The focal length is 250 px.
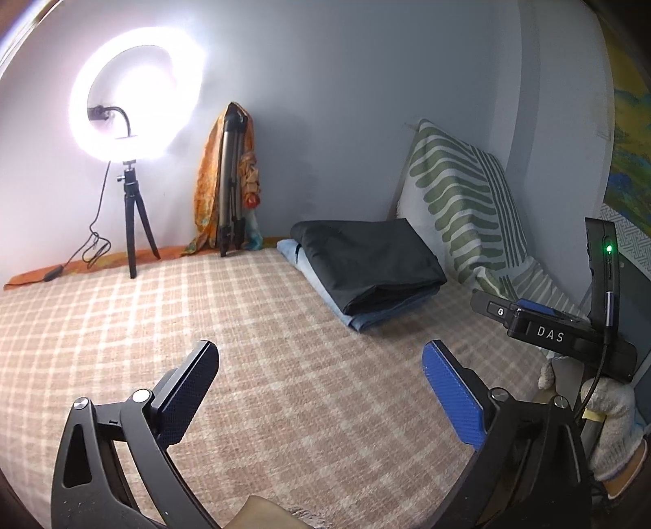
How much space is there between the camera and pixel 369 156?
610 millimetres

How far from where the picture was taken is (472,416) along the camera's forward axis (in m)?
0.061

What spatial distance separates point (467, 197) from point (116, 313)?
82.5 centimetres

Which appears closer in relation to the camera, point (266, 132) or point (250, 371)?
point (250, 371)

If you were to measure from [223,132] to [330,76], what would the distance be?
0.278m

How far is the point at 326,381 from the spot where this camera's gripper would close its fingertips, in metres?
0.191

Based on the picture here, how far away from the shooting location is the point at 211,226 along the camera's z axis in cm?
48.5

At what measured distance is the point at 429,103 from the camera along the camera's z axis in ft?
1.956

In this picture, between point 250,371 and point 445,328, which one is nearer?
point 250,371

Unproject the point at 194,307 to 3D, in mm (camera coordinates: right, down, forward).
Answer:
(-196, 55, 354)

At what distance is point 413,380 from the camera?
31.2 centimetres

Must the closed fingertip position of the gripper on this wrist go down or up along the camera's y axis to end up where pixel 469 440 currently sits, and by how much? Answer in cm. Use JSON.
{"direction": "down", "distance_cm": 2.0}

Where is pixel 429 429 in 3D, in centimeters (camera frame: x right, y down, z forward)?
(13.2, 19.3, 24.7)

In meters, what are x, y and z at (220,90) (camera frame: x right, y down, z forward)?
(-0.191, -0.341, 0.358)

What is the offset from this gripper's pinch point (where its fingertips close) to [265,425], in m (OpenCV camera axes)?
(-0.059, 0.126, 0.095)

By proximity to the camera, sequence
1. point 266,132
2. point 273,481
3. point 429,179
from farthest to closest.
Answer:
point 429,179 > point 266,132 > point 273,481

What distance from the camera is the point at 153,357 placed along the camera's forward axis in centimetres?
26.0

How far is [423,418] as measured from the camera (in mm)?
260

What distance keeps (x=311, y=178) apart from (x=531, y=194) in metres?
1.110

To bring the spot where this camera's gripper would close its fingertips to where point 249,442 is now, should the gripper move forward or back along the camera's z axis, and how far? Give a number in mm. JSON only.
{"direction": "forward", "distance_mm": 74}

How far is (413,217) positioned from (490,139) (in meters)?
0.667

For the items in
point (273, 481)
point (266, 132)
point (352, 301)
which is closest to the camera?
point (273, 481)

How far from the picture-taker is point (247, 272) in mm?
462

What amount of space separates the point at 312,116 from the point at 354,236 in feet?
0.932

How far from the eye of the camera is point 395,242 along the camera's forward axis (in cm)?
47.1

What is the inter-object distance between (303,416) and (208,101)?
52.4 centimetres
